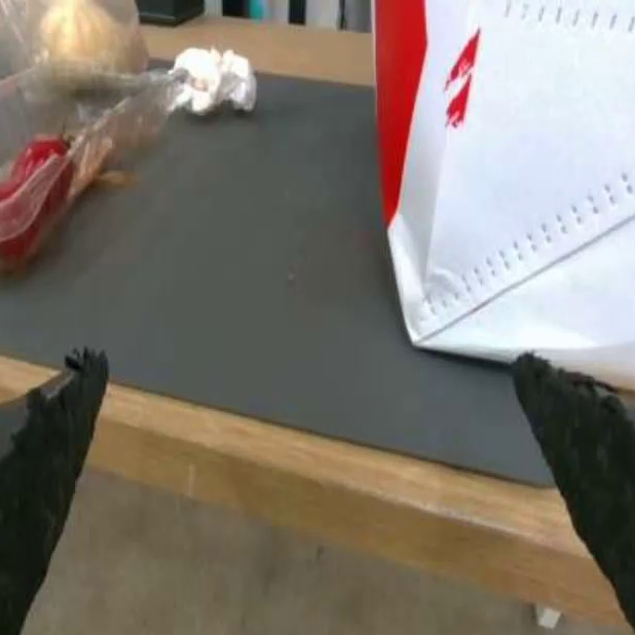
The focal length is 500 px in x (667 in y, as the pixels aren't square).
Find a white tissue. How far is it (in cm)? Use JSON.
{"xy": [222, 78], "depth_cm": 38.9}
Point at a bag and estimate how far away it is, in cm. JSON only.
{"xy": [571, 145], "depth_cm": 16.1}
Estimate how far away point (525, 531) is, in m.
0.15
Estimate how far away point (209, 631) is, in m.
0.89
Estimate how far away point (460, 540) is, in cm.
16.0
